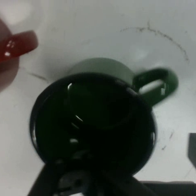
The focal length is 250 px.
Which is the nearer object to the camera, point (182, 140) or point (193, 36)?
point (193, 36)

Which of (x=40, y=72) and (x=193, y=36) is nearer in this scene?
(x=193, y=36)

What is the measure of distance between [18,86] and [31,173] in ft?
0.364

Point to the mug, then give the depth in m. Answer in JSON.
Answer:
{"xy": [94, 118], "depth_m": 0.228}

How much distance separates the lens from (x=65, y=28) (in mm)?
228

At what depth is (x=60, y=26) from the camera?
0.747 feet

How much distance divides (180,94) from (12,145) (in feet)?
0.635

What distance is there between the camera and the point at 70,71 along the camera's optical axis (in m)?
0.240

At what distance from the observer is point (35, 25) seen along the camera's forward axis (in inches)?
9.06

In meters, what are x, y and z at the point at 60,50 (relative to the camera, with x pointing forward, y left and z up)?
(0.237, 0.036, 0.045)

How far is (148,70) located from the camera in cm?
23.4

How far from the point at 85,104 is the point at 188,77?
0.099 m

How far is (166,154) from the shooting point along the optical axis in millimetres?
266

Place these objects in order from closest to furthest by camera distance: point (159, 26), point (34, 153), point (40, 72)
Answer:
point (159, 26) → point (40, 72) → point (34, 153)

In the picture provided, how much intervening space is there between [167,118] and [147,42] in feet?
0.263

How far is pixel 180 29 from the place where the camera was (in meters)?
0.217

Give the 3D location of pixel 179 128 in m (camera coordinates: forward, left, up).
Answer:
(0.253, -0.083, -0.032)

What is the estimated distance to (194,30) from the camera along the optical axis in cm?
21.6
